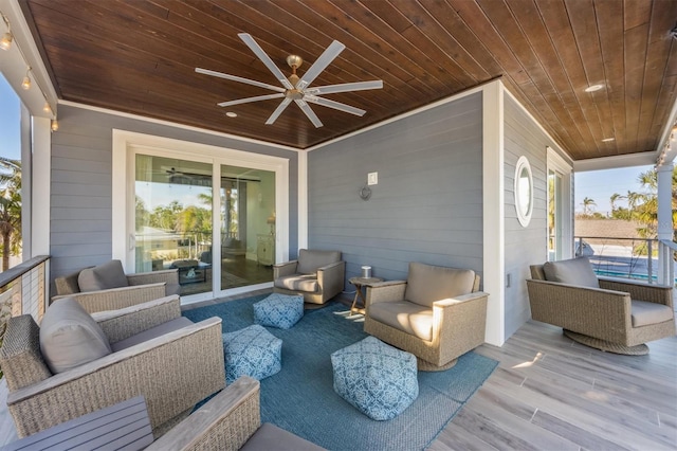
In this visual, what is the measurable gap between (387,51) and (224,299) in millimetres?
4112

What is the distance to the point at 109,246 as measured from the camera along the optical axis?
11.3ft

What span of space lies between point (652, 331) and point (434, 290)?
1.94 m

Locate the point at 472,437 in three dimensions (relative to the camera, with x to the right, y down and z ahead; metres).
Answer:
(0.80, 1.27, 1.60)

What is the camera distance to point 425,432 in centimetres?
164

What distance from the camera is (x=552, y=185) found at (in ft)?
18.1

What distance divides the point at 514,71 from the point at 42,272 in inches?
210

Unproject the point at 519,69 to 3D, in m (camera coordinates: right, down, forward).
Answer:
(1.75, -1.50, 2.57)

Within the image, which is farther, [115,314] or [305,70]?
[305,70]

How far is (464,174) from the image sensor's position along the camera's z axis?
118 inches

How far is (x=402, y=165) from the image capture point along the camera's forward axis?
3.63 m

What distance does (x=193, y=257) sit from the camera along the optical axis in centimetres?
430

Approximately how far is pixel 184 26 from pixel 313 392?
9.69ft

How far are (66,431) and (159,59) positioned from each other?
9.18ft

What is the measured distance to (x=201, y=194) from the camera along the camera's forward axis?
432 cm

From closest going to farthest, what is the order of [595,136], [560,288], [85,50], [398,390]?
[398,390]
[85,50]
[560,288]
[595,136]

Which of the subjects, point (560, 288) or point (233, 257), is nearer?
point (560, 288)

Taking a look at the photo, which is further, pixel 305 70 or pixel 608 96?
pixel 608 96

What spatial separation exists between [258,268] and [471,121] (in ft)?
13.6

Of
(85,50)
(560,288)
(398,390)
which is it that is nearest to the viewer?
(398,390)

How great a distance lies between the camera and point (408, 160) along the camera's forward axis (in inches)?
140

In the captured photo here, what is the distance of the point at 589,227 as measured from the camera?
8867 mm

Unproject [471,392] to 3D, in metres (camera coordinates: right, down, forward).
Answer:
(1.00, 1.26, 2.02)
